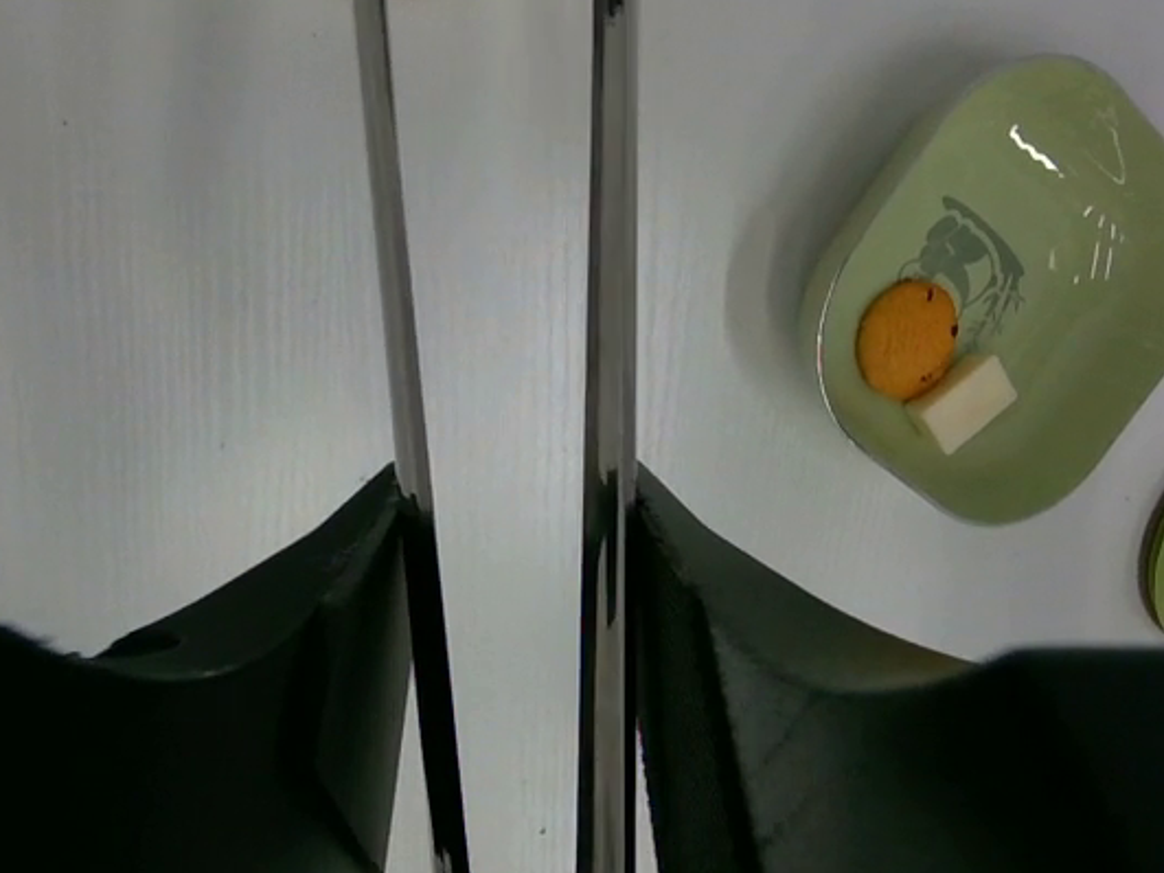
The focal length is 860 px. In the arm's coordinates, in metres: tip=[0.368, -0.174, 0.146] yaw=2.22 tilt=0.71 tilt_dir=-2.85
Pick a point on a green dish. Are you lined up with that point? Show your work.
Green dish: pixel (1046, 281)
Where the gripper would land, going straight down: (401, 349)
Offset right in the image: about 0.246 m
Offset up in the image: about 0.013 m
Image right, in the arm's axes = (cos(yaw), sin(yaw)) = (cos(2.22), sin(2.22)) = (-0.605, 0.797)
Image up, in the arm's axes = (-sin(yaw), cos(yaw)) = (-0.797, -0.605)
Move = offset right * image right + offset up * image up = 0.246 * (-0.605, 0.797) + 0.013 * (-0.797, -0.605) = (-0.159, 0.188) m
Target = tip + move = (0.368, -0.174) + (-0.159, 0.188) = (0.209, 0.014) m
Distance to move = sqrt((-0.159)^2 + 0.188^2) = 0.246 m
Lined up (within 0.02 m)? 0.246 >= 0.02, so no
